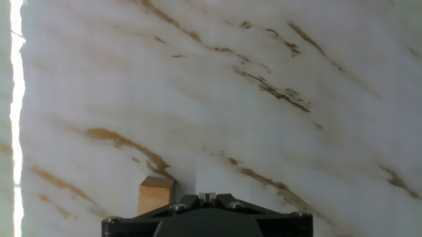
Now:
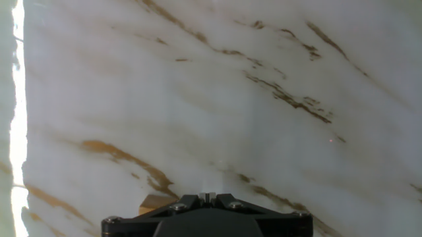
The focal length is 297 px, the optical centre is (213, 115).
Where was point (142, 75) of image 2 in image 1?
[141, 69]
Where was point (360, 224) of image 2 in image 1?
[335, 201]
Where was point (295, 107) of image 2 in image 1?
[278, 98]
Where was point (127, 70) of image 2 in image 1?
[128, 65]
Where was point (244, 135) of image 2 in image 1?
[234, 123]
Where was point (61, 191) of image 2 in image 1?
[68, 174]
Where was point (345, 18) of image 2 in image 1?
[322, 19]
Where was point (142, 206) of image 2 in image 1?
[142, 185]
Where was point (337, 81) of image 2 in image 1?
[315, 75]
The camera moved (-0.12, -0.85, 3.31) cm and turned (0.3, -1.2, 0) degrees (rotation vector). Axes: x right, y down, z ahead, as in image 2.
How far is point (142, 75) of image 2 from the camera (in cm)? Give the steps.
Match in image 1: (141, 69)
Lens distortion: small
Without the rotation = (141, 69) rotated by (-0.3, 1.2, 0) degrees = (148, 71)
Parallax in x = 148 - 142 = 6 px, too small to triangulate
Estimated depth: about 27.7 cm
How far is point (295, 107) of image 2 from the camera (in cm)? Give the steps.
Match in image 1: (278, 98)
Lens distortion: small
Without the rotation = (278, 98) rotated by (-0.3, 1.2, 0) degrees = (285, 99)
Parallax in x = 285 - 295 = -10 px
Pixels from centre = 285 - 213 = 72 px
Depth = (focal length * move right - pixels from centre * move ahead) / parallax = (297 * (-0.12) - 72 * 3.31) / (-10) = (-35.64 - 238.32) / (-10) = -273.96 / (-10) = 27.4 cm
